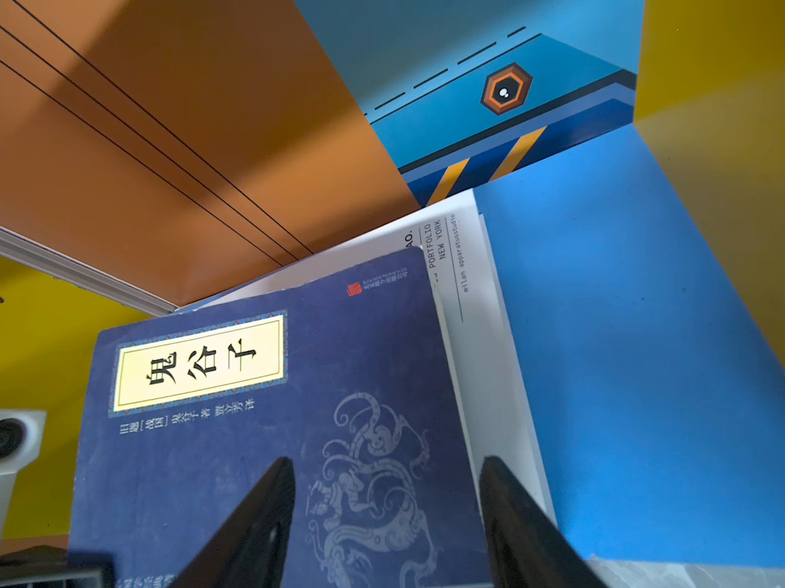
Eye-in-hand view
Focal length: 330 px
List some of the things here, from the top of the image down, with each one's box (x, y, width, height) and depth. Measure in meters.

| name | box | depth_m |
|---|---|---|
| white paper booklet | [185, 190, 370, 330] | 0.198 |
| dark blue book | [70, 248, 421, 340] | 0.151 |

